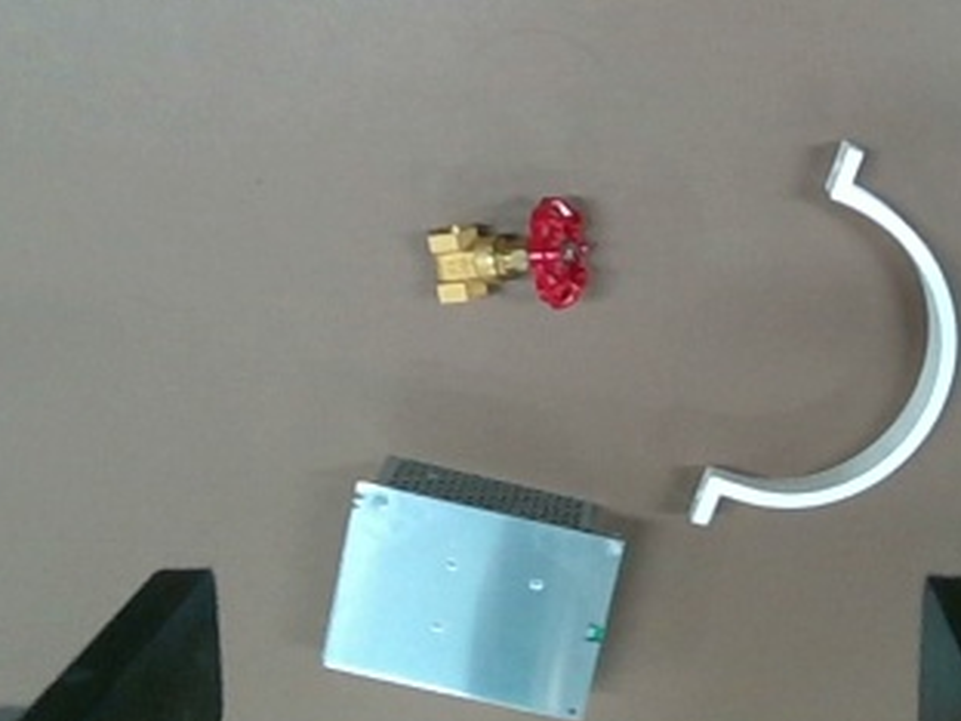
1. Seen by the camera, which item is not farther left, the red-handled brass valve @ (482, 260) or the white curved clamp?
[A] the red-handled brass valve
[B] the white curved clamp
[B]
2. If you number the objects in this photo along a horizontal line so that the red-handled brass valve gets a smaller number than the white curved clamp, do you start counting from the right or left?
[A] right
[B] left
[B]
